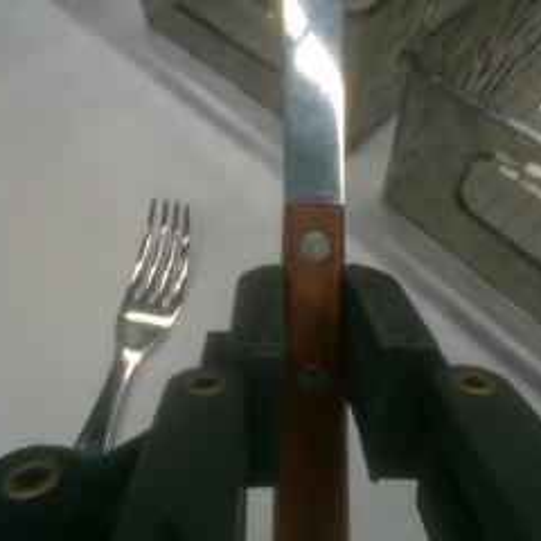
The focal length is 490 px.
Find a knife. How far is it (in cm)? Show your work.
Pixel: (312, 490)
Edge pixels: (285, 270), (341, 270)
Size in the image = 341 − 285 = 56 px
Physical size ≈ 1.0 cm
Distance from the camera = focal length × physical size ÷ size in the image = 490 × 1.0 ÷ 56 = 8.8 cm
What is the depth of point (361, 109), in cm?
20.6
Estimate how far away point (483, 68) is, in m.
0.203
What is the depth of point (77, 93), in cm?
25.9
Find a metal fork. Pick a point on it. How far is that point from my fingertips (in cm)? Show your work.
Where the fingertips would meet: pixel (308, 308), depth ≈ 11.2 cm
Metal fork: pixel (149, 309), depth ≈ 20.2 cm
Forward = object depth − fingertip depth = 20.2 − 11.2 = 9.0 cm
Right of the fingertips ≈ -5.8 cm
Down from the fingertips ≈ 0.7 cm
Total distance = √(forward² + right² + down²) = √(9.0² + (-5.8)² + 0.7²) = 10.7 cm
